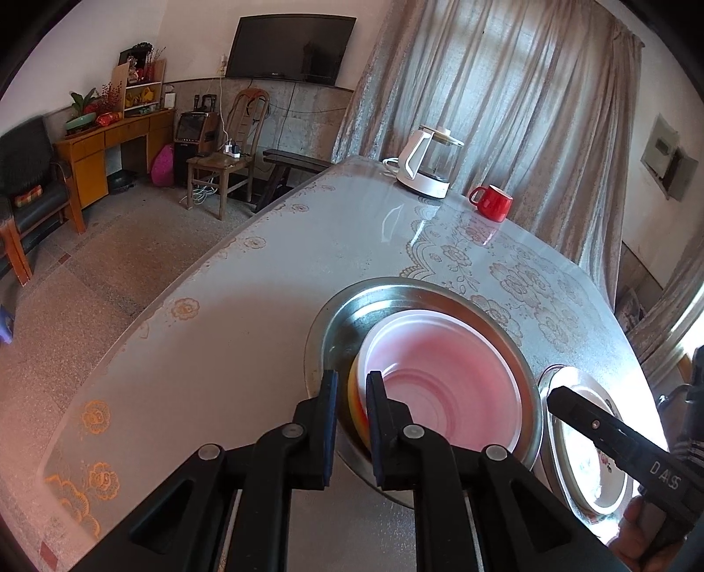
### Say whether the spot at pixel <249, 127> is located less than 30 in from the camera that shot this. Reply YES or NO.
NO.

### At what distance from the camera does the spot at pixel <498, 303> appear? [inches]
~13.7 in.

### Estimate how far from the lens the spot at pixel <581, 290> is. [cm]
~55.8 cm.

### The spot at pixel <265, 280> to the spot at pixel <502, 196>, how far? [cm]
~67.3 cm.

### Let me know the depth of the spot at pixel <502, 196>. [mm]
~609 mm.

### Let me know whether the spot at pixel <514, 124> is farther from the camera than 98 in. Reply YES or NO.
NO.

